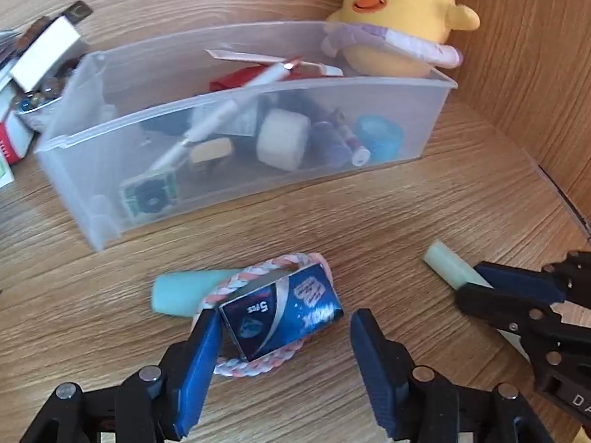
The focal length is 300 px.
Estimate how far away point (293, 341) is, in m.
0.12
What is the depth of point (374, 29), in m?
0.24
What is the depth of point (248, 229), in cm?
17.3
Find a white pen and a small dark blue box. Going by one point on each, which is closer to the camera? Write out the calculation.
White pen: pixel (279, 71), depth ≈ 16.4 cm
Small dark blue box: pixel (279, 313), depth ≈ 11.6 cm
Compare the depths: 11.6 < 16.4
Closer: small dark blue box
